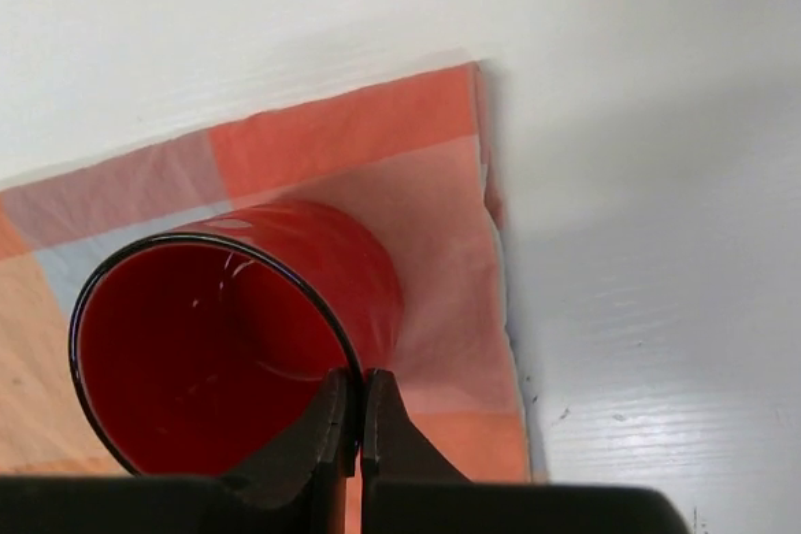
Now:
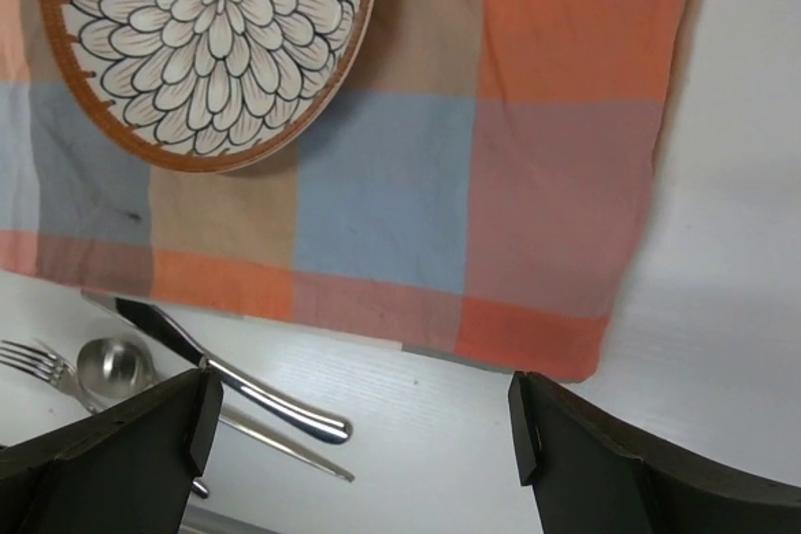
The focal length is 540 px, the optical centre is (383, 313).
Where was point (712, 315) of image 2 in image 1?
out of view
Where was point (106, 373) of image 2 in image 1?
out of view
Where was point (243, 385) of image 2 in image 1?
out of view
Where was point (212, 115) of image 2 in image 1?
out of view
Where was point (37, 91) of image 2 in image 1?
out of view
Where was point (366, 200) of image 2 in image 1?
out of view
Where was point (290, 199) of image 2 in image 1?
out of view
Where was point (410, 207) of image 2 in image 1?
out of view
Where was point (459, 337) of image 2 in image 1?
out of view
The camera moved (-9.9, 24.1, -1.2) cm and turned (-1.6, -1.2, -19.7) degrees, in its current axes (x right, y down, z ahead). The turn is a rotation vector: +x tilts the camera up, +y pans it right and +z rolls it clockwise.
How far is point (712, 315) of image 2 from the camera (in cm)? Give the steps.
In image 1: out of view, so can't triangulate
Depth by eye ≈ 27.2 cm
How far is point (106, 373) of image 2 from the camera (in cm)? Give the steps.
In image 1: out of view, so can't triangulate
Depth by eye ≈ 37.8 cm
